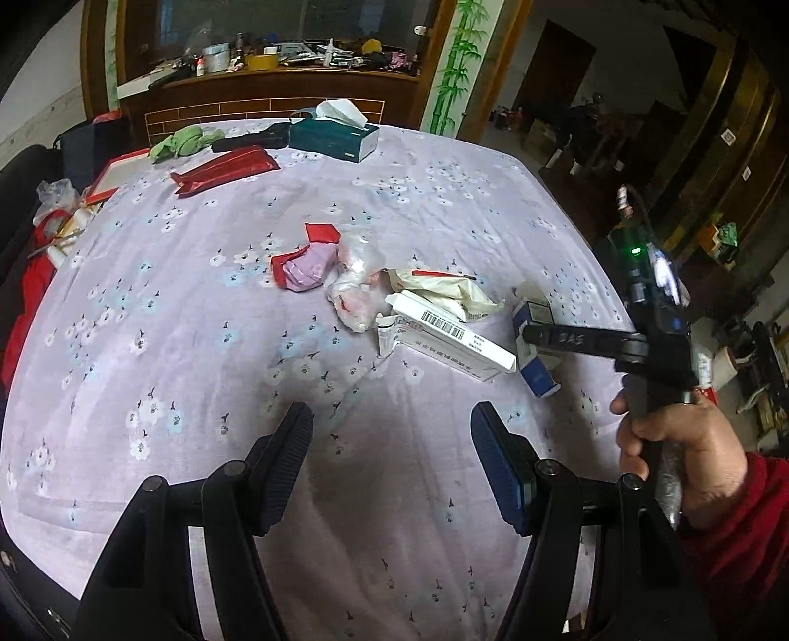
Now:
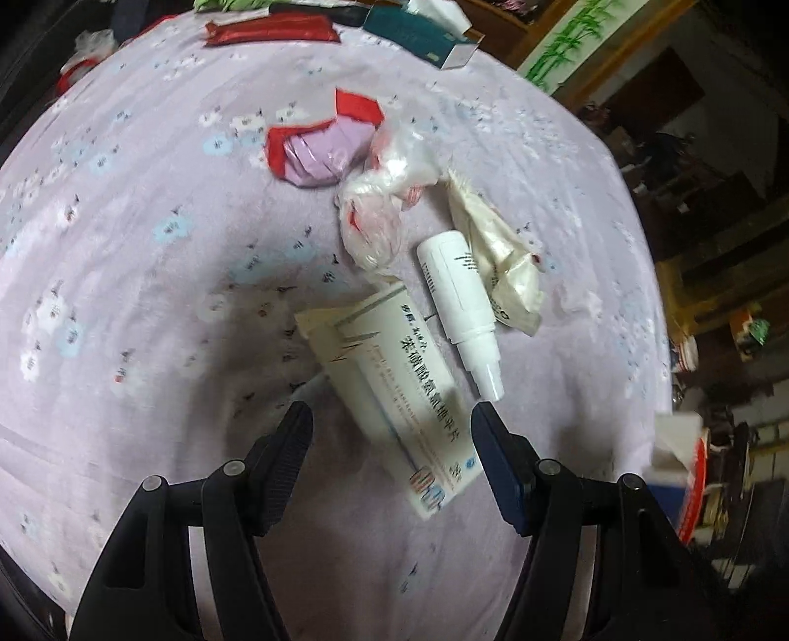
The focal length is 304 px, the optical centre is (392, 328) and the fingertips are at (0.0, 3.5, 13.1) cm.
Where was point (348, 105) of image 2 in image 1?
[315, 234]
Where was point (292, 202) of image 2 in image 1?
[296, 303]
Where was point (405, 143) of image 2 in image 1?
[358, 249]
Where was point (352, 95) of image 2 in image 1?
[315, 226]
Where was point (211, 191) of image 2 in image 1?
[242, 310]
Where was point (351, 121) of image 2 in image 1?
[319, 244]
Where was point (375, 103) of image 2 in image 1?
[331, 226]
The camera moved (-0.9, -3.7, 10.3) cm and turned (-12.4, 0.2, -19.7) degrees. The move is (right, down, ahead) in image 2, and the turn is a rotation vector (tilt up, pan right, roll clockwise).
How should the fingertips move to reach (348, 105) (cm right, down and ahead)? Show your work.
Match in image 1: (315, 234)
Lens distortion: too large to triangulate
Estimated depth ≈ 14.3 cm
Right of the camera ≈ -2.6 cm
Down from the camera ≈ -13.2 cm
Offset = (right, down, depth) - fingertips = (-2.6, -13.2, 14.3) - (0.0, 3.5, 13.1) = (-2.6, -16.7, 1.2) cm
Would closing now pinch that exact spot? no
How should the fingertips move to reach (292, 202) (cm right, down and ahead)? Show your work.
Match in image 1: (296, 303)
Lens distortion: too large to triangulate
Estimated depth ≈ 16.7 cm
Right of the camera ≈ -6.1 cm
Down from the camera ≈ -7.6 cm
Offset = (right, down, depth) - fingertips = (-6.1, -7.6, 16.7) - (0.0, 3.5, 13.1) = (-6.1, -11.1, 3.6) cm
Would closing now pinch that exact spot? no
